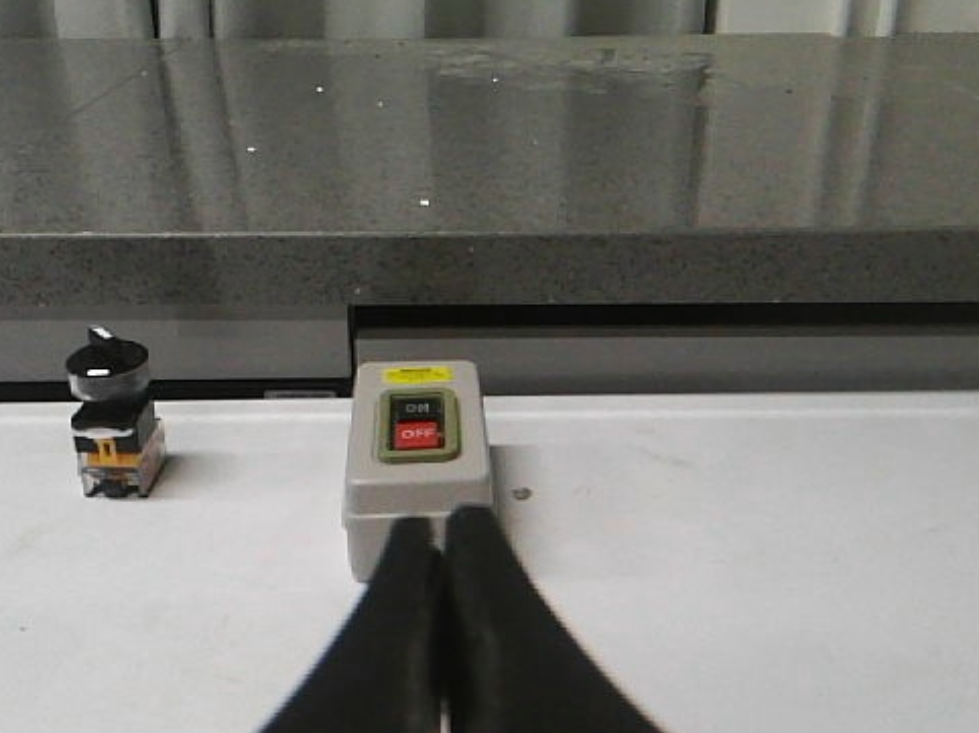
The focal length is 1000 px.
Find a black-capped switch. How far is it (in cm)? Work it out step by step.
Location: (112, 415)
Opposite edges: (108, 332), (123, 496)
Size in the image = √((123 - 108)² + (496 - 332)²) = 165 px
Actual size ≈ 7.6 cm
Depth = focal length · actual size / size in the image = 1000 · 7.6 / 165 = 46.1 cm
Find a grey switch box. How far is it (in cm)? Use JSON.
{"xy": [417, 463], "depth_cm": 40.0}
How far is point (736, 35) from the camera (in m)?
1.10
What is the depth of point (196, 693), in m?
0.35
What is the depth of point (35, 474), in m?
0.48
